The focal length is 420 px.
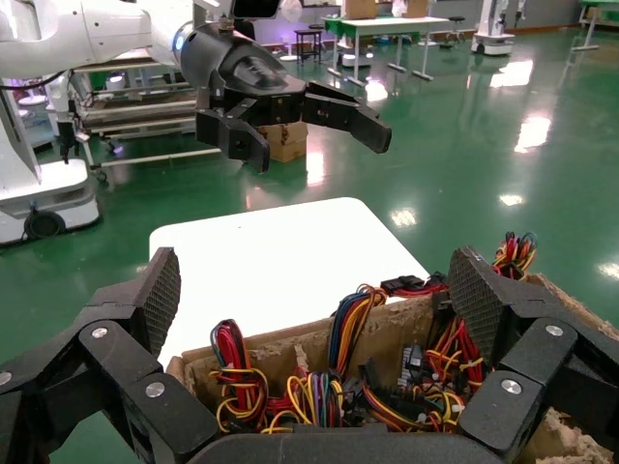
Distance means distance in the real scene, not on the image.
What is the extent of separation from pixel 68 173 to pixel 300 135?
1.429m

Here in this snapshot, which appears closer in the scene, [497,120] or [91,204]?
[91,204]

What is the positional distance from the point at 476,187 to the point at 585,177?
2.241 feet

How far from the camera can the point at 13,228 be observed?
6.343 feet

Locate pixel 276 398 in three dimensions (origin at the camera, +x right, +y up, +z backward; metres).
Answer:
(-0.030, -0.149, -0.374)

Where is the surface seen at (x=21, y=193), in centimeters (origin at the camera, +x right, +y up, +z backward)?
(-129.3, 17.2, -181.0)

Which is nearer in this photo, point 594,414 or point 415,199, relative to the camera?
point 594,414

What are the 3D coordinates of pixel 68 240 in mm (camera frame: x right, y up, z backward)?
(-1222, -41, -2056)

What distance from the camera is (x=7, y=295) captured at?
5.582ft

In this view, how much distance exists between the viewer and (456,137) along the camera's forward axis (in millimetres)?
3190

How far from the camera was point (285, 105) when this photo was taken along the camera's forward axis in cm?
34.8

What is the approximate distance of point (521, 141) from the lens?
311.3cm

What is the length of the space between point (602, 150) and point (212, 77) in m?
3.316

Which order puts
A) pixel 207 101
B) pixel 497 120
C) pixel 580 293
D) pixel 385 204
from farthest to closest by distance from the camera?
pixel 497 120
pixel 385 204
pixel 580 293
pixel 207 101

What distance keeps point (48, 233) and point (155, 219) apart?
1.712 ft

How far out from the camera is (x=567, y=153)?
2.916 m

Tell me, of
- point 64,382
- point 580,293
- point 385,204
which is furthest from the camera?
point 385,204

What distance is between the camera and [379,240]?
0.977 m

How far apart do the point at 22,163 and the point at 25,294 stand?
563mm

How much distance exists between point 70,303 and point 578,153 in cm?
315.2

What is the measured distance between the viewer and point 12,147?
1691 millimetres

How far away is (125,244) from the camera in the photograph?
2.036 m

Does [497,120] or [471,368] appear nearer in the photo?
[471,368]
